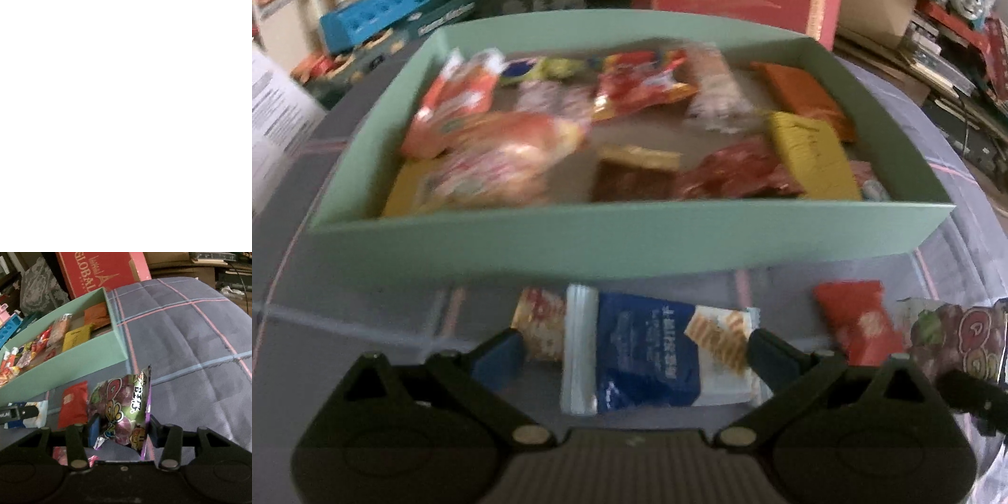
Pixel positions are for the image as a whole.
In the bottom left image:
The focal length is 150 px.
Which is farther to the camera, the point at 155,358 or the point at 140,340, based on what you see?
the point at 140,340

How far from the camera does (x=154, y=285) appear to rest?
0.395m

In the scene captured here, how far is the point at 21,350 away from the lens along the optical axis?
379mm

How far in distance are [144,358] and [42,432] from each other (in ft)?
0.598

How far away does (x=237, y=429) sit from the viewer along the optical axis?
127mm

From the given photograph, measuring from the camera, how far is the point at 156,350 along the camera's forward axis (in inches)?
9.07

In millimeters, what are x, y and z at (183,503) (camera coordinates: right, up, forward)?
(18, -39, 34)

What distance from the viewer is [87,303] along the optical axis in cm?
37.3

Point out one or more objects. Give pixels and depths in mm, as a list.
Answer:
- purple grape candy bag (124, 401): 129 mm

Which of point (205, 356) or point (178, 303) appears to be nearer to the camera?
point (205, 356)

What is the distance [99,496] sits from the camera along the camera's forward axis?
3.8cm

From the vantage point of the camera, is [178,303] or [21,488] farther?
[178,303]

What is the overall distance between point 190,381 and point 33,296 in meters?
1.172

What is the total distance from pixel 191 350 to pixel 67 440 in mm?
202

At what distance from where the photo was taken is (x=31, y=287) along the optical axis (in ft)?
2.800

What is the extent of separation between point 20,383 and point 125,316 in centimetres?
25.2

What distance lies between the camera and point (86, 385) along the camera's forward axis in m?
0.222

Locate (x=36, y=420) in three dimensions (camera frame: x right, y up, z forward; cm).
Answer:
(-14.3, -6.7, 21.1)
